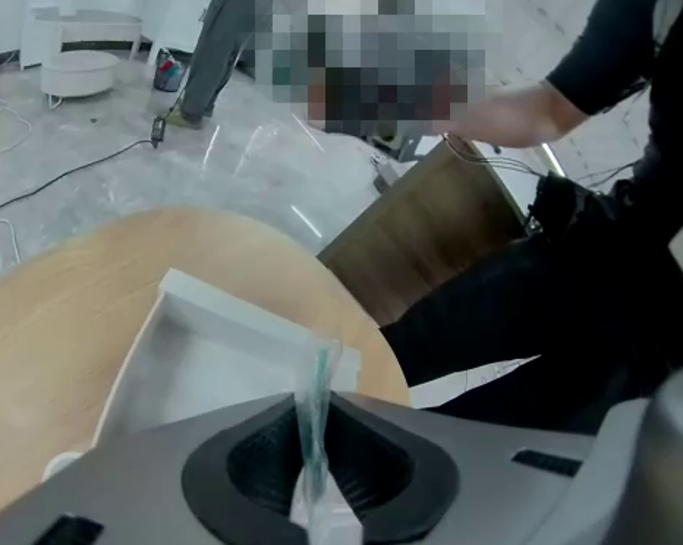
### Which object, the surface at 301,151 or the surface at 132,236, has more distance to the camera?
the surface at 301,151

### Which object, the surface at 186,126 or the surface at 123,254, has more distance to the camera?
the surface at 186,126

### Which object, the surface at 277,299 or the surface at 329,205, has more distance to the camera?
the surface at 329,205

